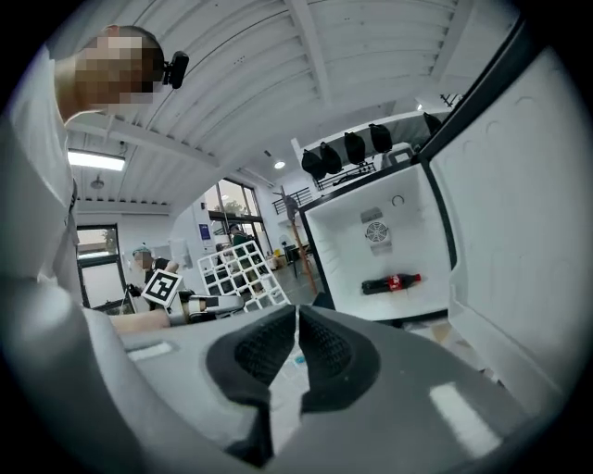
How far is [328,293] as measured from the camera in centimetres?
46.5

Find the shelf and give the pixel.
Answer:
(242, 273)

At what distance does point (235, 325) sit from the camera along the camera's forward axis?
0.073 m

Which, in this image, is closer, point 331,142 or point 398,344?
point 398,344

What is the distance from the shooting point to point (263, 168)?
5745 mm

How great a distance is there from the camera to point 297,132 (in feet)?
6.511

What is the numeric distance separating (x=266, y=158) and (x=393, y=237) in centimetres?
591.5

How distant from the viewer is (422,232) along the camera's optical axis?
17.22 inches

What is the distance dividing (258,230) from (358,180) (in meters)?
6.286

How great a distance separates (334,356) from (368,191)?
0.440m

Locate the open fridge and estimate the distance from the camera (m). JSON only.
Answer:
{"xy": [376, 245], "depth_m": 0.547}

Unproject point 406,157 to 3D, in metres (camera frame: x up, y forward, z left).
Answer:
(0.678, 0.948, -0.955)

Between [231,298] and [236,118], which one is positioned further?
[236,118]

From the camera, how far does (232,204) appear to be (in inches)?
210.06

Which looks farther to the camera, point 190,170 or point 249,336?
point 190,170

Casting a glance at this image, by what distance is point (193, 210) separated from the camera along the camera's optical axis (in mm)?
3333

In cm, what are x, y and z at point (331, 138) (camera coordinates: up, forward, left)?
(79.8, 100.1, -28.1)

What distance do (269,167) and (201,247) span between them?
436.3cm

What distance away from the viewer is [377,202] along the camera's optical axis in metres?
0.523
